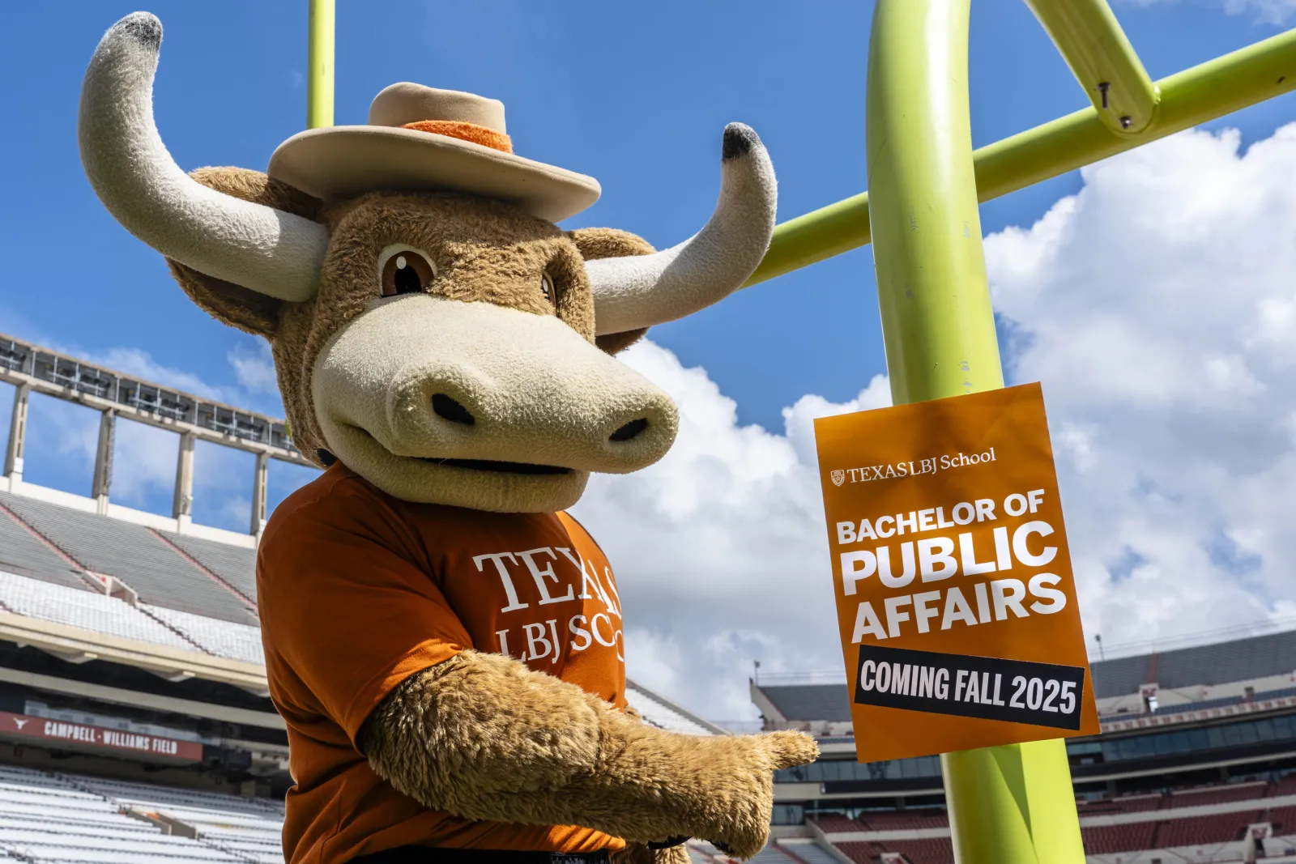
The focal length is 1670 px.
Prompt: Is the gap between the camera and the orange sign near <952, 576> smaller than 5 m?
Options: No | Yes
Response: Yes

Prompt: How far apart are the black banner on sign near <972, 687> and the mascot head near <425, 283> in real space, point to point?
Options: 0.91 m | 1.41 m
Response: 0.91 m

Prompt: What's the distance between the straw cowboy hat near <429, 155> and the orange sign near <952, 576>?
Options: 0.44 m | 0.91 m
Response: 0.91 m

Prompt: How far does the camera sit from the mascot head?
Options: 2.28 m | 1.48 m
Response: 2.28 m

Prompt: Looking at this photo, what's the depth of the straw cowboy hat?
Options: 1.13 m | 2.30 m | 4.68 m
Response: 2.30 m

Prompt: From where this photo was taken, how far away is the black banner on sign near <972, 687>?
Options: 2.16 m | 1.10 m
Response: 2.16 m

Prompt: What's the z-distance of the spot at pixel <925, 461> from the camera?
Options: 2.25 m | 4.39 m | 16.73 m | 8.57 m
Response: 2.25 m

Prompt: How far off is the spot at pixel <479, 375> from the spot at pixel <907, 551>?
Options: 1.35 m | 2.88 m | 0.30 m | 0.63 m
Response: 0.63 m

